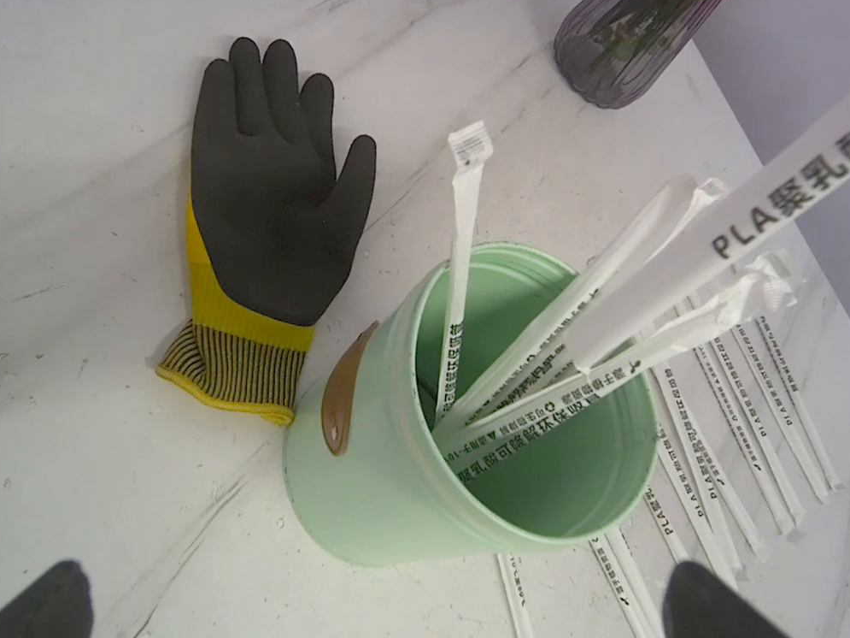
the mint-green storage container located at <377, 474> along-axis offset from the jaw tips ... 9.9 centimetres.
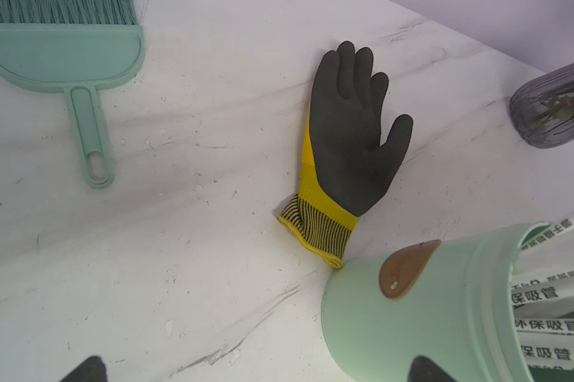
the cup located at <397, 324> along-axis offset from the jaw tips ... 8.5 centimetres.
